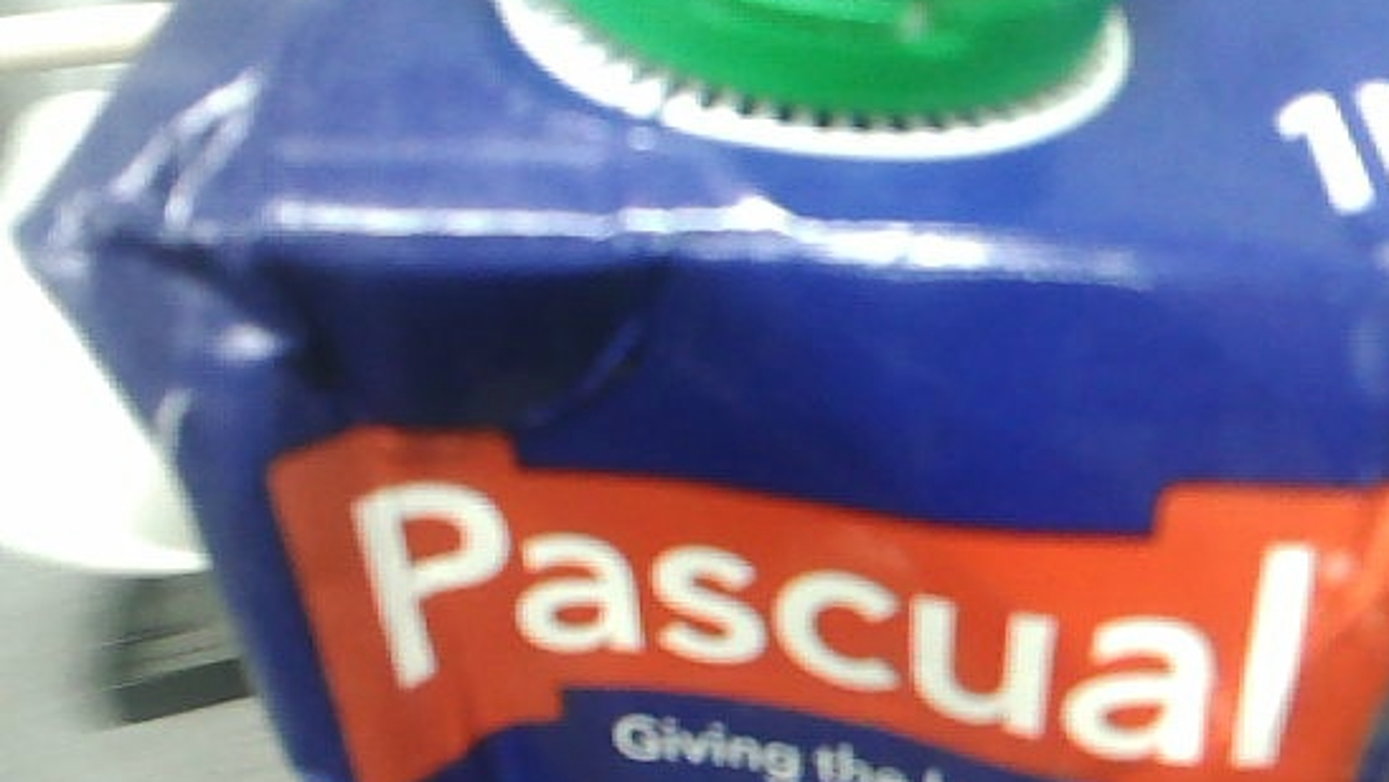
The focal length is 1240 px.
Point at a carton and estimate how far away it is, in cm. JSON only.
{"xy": [839, 597], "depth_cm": 5.6}
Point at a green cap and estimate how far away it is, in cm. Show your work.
Position in the image: (813, 13)
Opposite edges: (605, 46), (1098, 46)
Span in the image = 1098 - 605 = 493 px
Physical span ≈ 2.1 cm
Depth = focal length · physical span / span in the image = 1240 · 2.1 / 493 = 5.3 cm
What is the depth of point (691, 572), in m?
0.057
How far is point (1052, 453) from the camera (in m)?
0.050
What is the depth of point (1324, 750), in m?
0.059
